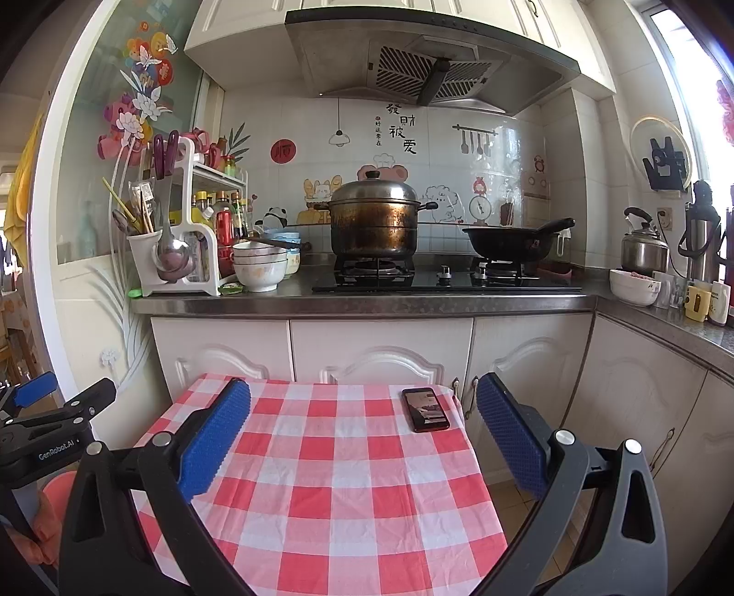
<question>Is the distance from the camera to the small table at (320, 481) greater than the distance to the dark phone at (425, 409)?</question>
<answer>No</answer>
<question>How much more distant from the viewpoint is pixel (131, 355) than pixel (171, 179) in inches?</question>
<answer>4 inches</answer>
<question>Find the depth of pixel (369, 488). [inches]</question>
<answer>13 inches</answer>
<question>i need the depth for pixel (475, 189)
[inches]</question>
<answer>41 inches</answer>
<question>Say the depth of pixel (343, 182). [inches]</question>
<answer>40 inches</answer>
